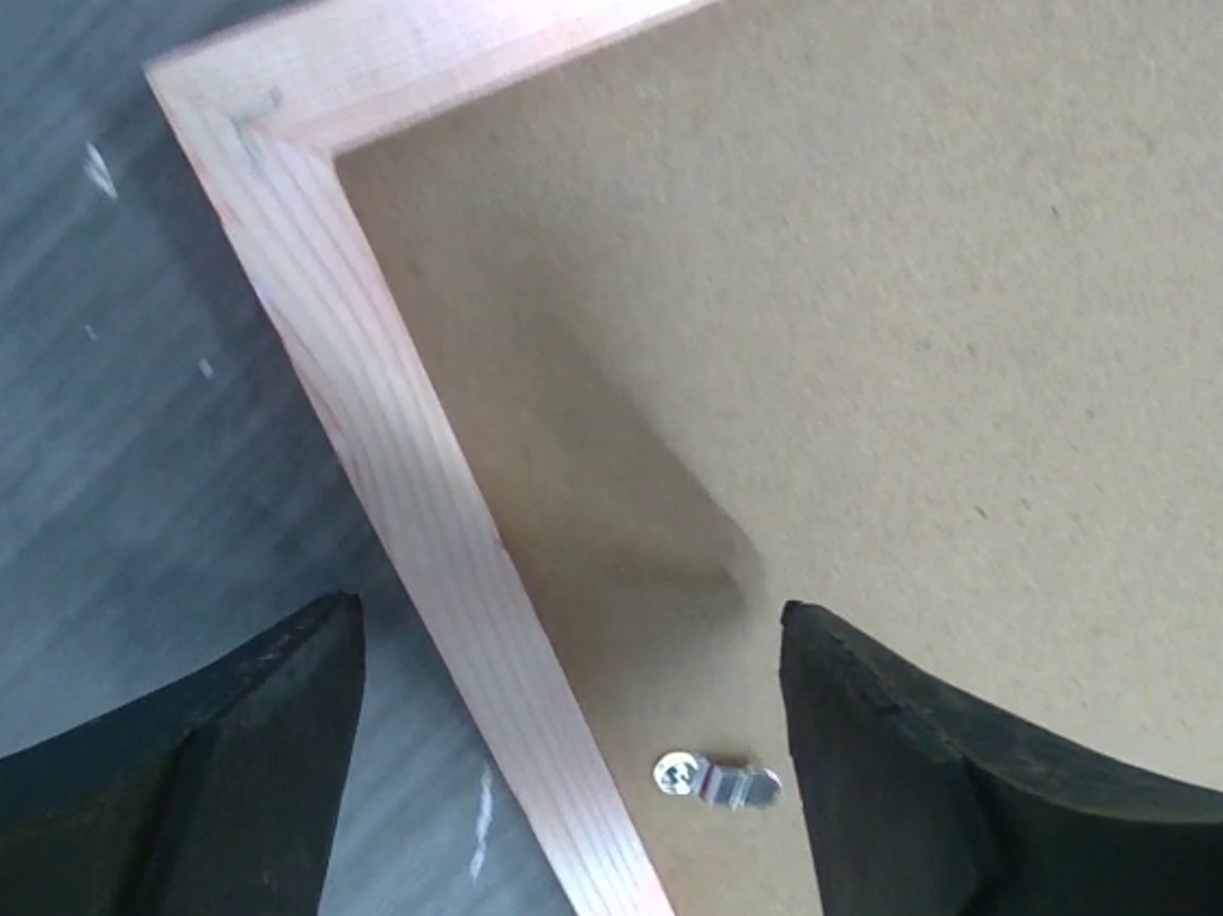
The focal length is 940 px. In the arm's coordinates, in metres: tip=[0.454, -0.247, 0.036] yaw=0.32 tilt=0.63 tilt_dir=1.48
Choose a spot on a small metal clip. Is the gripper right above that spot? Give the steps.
Small metal clip: pixel (730, 786)
Where the gripper would land: (562, 603)
Offset right in the image ≈ 0.032 m
Offset up in the image ≈ -0.042 m
Image right, in the arm's axes = (cos(yaw), sin(yaw)) = (cos(0.32), sin(0.32)) = (0.949, 0.315)
Image up, in the arm's axes = (-sin(yaw), cos(yaw)) = (-0.315, 0.949)
Move = offset right * image right + offset up * image up = 0.032 * (0.949, 0.315) + (-0.042) * (-0.315, 0.949) = (0.044, -0.030) m
New position = tip + move = (0.454, -0.247) + (0.044, -0.030) = (0.498, -0.277) m
Length of the move = sqrt(0.044^2 + (-0.030)^2) = 0.053 m
Lined up (within 0.02 m)? 0.053 >= 0.02, so no
